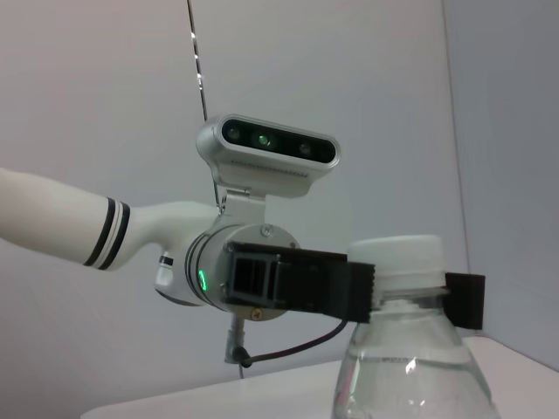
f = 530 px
Ranking the surface at x=157, y=254 and the surface at x=307, y=158 by distance from the camera, which comes out farther? The surface at x=157, y=254.
Find the distance between the surface at x=123, y=163 and the camera. Give it in cm. A rough figure will do. Spell it out. Seventy-two centimetres.
Please tell me the depth of the surface at x=541, y=237 as seen from the camera. Give it in cm. A rough figure will do. Spell it out. Sixty-six centimetres.
Quick one: depth of the surface at x=76, y=119? Give it in cm. A rough figure will do. Spell it out. Seventy-one centimetres.
In this picture, how far from the camera is the surface at x=492, y=360? Give it in cm. A rough figure will do. Spell it out. Seventy-three centimetres.
How far is the surface at x=47, y=331 from where the picture was taken? Give it in cm. A rough figure will do. Spell it out. Seventy-two centimetres.
Measure the straight-line distance from the surface at x=492, y=360 to the surface at x=307, y=158. Give it in cm. A rough figure will do. Spell it out. Fifty-seven centimetres.
